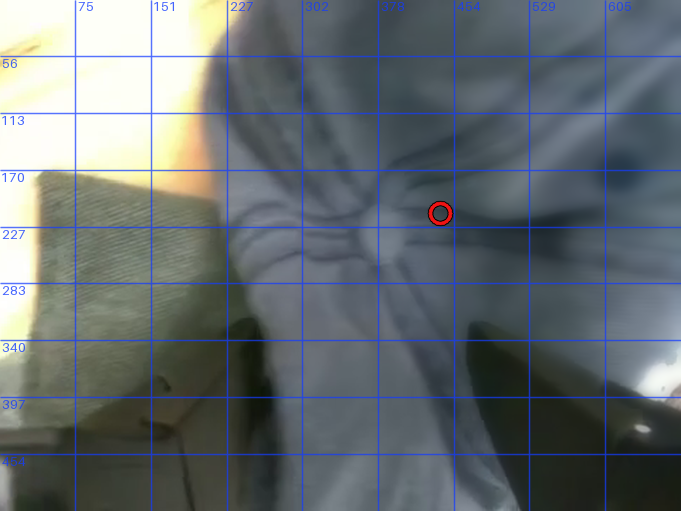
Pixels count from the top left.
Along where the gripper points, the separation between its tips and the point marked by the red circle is 1.0 cm.
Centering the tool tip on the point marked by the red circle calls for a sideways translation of 1.6 cm to the right.
